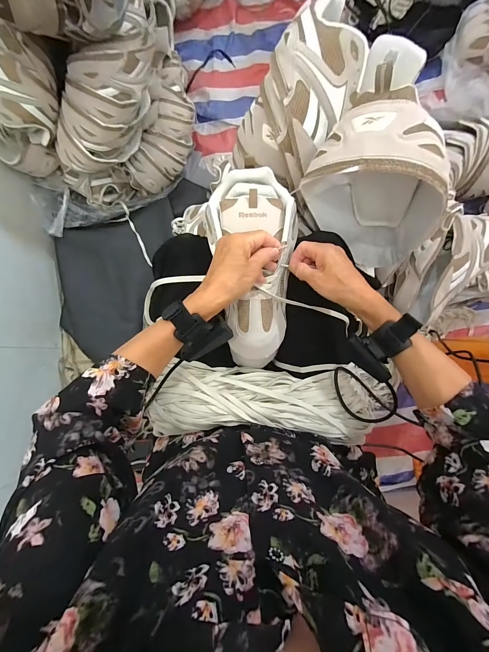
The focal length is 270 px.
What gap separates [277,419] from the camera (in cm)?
38.6

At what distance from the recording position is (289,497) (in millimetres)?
245

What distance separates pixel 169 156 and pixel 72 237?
12.90 inches

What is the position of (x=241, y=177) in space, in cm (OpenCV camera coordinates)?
(-0.5, -21.7, 40.1)

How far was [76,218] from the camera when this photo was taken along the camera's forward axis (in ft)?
2.35

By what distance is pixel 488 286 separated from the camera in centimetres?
57.9

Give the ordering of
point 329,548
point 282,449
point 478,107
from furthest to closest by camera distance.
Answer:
point 478,107
point 282,449
point 329,548

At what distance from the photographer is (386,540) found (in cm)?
19.6

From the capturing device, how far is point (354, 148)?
309 mm

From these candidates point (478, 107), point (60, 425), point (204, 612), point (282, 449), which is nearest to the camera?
point (204, 612)

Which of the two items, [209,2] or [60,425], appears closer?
[60,425]

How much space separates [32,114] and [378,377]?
2.595 feet

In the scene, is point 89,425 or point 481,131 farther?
point 481,131

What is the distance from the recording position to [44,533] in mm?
191

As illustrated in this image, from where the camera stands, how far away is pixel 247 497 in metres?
0.25

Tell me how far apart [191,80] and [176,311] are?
89.2 cm

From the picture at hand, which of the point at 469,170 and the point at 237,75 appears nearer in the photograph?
the point at 469,170

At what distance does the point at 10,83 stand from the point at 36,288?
0.41m

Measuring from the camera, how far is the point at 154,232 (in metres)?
0.76

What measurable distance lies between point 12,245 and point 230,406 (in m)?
0.66

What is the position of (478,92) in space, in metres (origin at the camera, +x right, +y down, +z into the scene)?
(0.608, -0.606, 0.712)

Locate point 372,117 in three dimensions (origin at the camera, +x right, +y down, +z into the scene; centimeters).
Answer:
(14.2, -23.1, 30.4)

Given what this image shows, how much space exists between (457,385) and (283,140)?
1.224 ft
